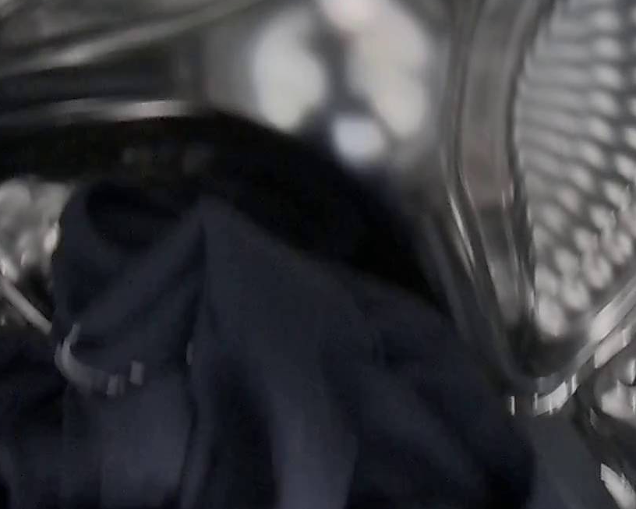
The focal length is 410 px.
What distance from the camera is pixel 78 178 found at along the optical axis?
187mm

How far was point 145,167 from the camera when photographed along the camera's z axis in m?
0.181

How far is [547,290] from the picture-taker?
0.225 metres

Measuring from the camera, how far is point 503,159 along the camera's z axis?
0.172 metres

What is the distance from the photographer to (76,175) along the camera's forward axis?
187 millimetres

